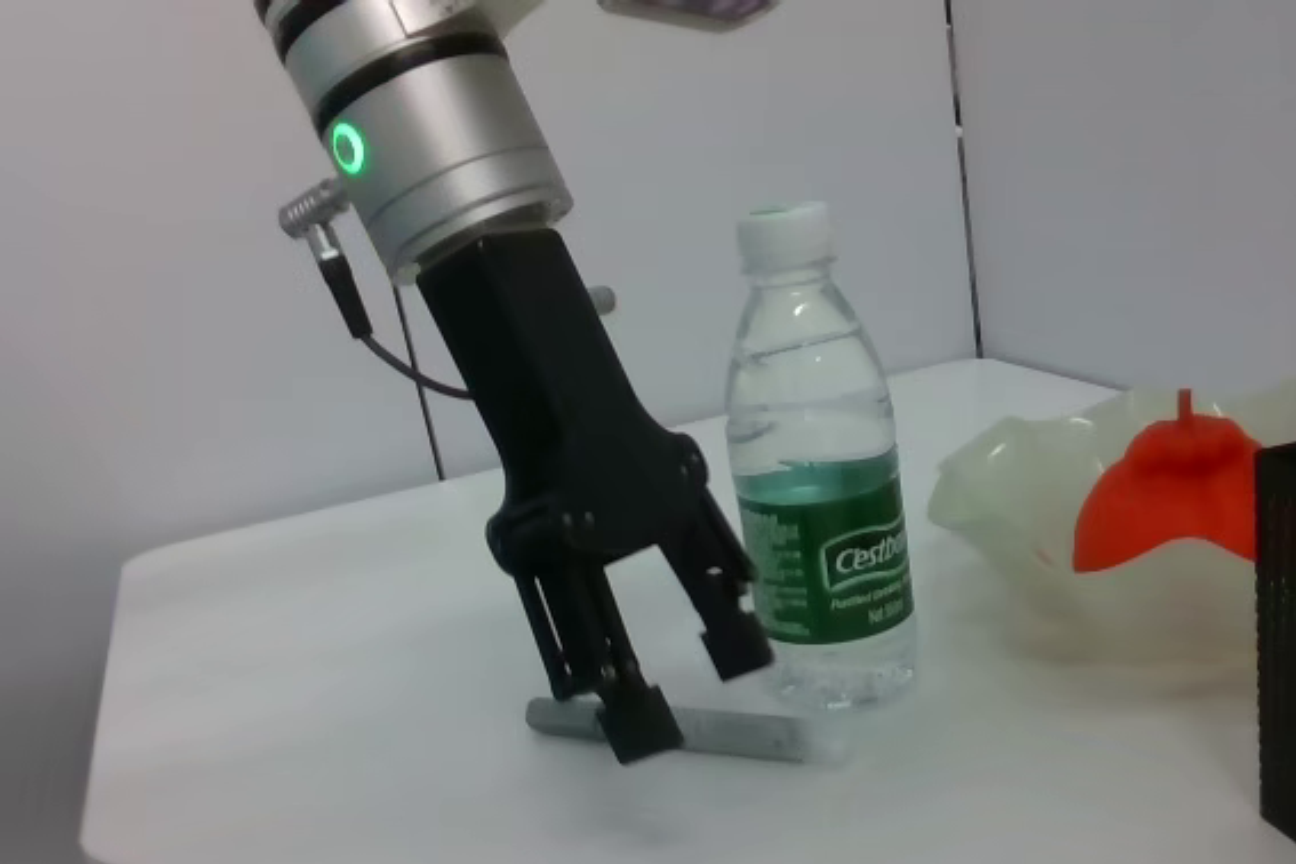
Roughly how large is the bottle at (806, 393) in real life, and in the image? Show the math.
Actual size ≈ 17.7 cm
Opposite edges: (780, 210), (851, 708)
Apparent size = √((851 − 780)² + (708 − 210)²) = 503 px
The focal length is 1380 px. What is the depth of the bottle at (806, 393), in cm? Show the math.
Depth = focal length × actual size ÷ apparent size = 1380 × 17.7 ÷ 503 = 48.6 cm
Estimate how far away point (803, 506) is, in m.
0.475
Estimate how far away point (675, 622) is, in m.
0.608
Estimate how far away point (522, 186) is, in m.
0.379
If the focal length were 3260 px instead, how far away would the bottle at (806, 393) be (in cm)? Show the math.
Depth = focal length × actual size ÷ apparent size = 3260 × 17.7 ÷ 503 = 114.7 cm
